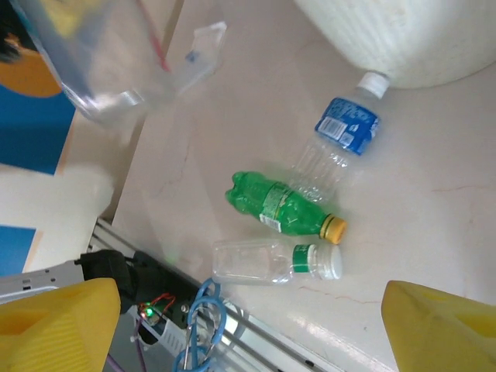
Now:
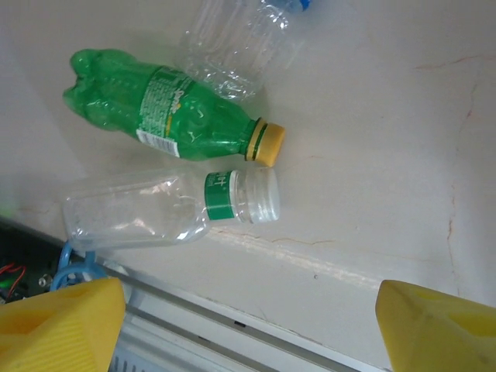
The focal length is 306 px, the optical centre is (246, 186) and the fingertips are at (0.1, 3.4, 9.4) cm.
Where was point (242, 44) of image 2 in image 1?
[320, 173]
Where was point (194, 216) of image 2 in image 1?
[285, 269]
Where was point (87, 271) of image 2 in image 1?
[214, 302]
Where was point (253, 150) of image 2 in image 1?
[323, 232]
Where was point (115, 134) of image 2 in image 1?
[247, 216]
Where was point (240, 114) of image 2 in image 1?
[319, 210]
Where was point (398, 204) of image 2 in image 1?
[425, 279]
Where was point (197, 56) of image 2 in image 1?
[295, 179]
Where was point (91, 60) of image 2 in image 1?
[242, 176]
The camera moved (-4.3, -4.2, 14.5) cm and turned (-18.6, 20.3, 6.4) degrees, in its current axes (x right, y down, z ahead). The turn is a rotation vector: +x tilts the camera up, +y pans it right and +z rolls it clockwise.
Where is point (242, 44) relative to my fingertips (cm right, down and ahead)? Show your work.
Match in image 1: (320, 173)
Lens distortion: small
With the camera's turn undone = (320, 173) rotated by (18.6, -20.3, -6.4) degrees = (203, 66)
Parallax in x = 203 - 242 = -39 px
Pixels from centre = 203 - 246 = -43 px
Depth = (focal length × move right - pixels from centre × move ahead) / parallax = (306 × (-4.3) - (-43) × 14.5) / (-39) = (-1315.8 - (-623.5)) / (-39) = -692.3 / (-39) = 17.8 cm
Right of the camera = (x - centre x) × depth / focal length = (242 - 246) × 17.8 / 306 = -0.2 cm
Down from the camera = (y - centre y) × depth / focal length = (44 - 186) × 17.8 / 306 = -8.3 cm
Offset = (right, down, depth) - fingertips = (-0.2, -8.3, 17.8) - (0.1, 3.4, 9.4) = (-0.3, -11.7, 8.4) cm
Between the fingers? no
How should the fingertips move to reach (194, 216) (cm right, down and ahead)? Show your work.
Match in image 1: (285, 269)
Lens distortion: small
With the camera's turn undone = (285, 269) rotated by (18.6, -20.3, -6.4) degrees = (178, 169)
Parallax in y = 169 - 216 = -47 px
Pixels from centre = 169 - 186 = -17 px
Depth = (focal length × move down - pixels from centre × move ahead) / parallax = (306 × (-4.2) - (-17) × 14.5) / (-47) = (-1285.2 - (-246.5)) / (-47) = -1038.7 / (-47) = 22.1 cm
Right of the camera = (x - centre x) × depth / focal length = (194 - 246) × 22.1 / 306 = -3.8 cm
Down from the camera = (y - centre y) × depth / focal length = (216 - 186) × 22.1 / 306 = 2.2 cm
Offset = (right, down, depth) - fingertips = (-3.8, 2.2, 22.1) - (0.1, 3.4, 9.4) = (-3.9, -1.2, 12.7) cm
Between the fingers? no
